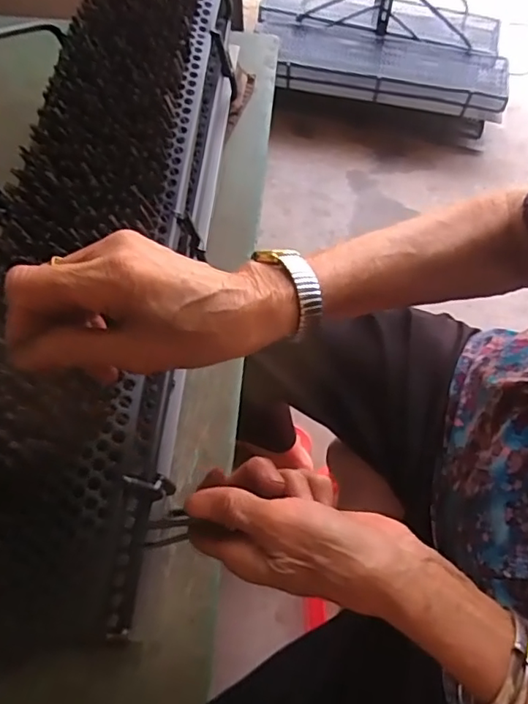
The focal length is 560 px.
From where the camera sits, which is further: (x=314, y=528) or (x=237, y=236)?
(x=237, y=236)

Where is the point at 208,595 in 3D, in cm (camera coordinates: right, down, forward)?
(-3.8, 17.5, 41.8)

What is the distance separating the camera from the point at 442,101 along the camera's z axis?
133.0cm

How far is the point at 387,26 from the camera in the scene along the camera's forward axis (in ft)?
4.598

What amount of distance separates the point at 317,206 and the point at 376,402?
836 mm

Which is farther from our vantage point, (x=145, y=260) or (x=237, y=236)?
(x=237, y=236)

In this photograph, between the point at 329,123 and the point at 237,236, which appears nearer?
the point at 237,236

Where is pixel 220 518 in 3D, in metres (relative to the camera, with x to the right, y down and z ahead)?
(-0.023, 0.094, 0.329)

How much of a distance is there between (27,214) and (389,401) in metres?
0.354

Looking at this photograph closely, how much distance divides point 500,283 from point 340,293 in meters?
0.149

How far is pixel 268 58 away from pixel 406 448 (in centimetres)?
50.5

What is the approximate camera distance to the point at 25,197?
0.443 meters

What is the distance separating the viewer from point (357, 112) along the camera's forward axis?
5.011ft

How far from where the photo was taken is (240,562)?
0.312 meters

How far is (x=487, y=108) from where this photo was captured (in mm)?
1317

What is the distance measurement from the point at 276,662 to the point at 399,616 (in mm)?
278

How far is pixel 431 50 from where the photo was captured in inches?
53.32

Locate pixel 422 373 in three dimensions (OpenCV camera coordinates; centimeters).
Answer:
(15.5, 2.0, 53.3)

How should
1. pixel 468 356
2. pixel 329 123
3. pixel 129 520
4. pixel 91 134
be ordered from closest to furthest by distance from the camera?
pixel 129 520 < pixel 91 134 < pixel 468 356 < pixel 329 123

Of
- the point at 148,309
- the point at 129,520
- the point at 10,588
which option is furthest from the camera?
the point at 129,520

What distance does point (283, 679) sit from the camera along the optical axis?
0.503m

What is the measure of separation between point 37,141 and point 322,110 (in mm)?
1277

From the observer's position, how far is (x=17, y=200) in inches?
17.44
